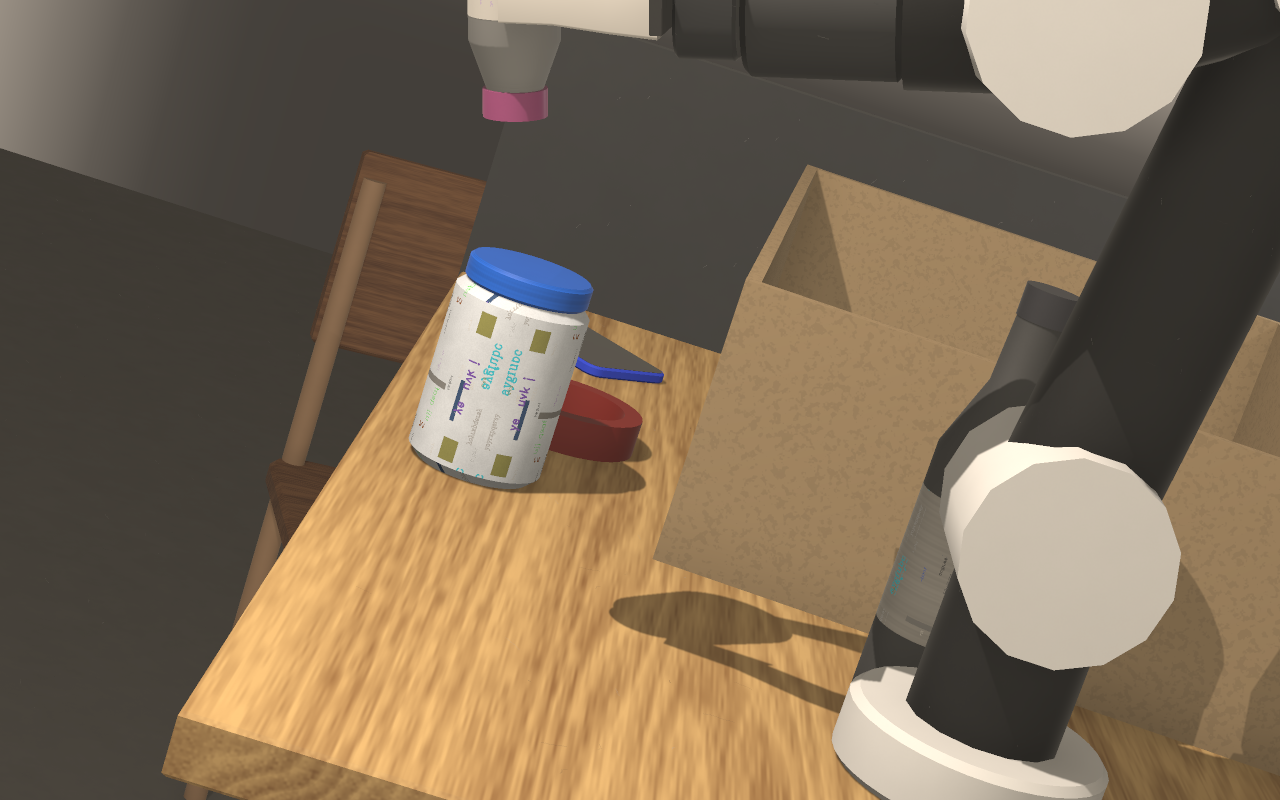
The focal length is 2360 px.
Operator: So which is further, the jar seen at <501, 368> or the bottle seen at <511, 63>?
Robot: The jar
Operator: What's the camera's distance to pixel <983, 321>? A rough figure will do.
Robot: 1.9m
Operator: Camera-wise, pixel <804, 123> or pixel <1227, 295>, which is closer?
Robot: Pixel <1227, 295>
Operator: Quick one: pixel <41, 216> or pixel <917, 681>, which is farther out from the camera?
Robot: Pixel <41, 216>
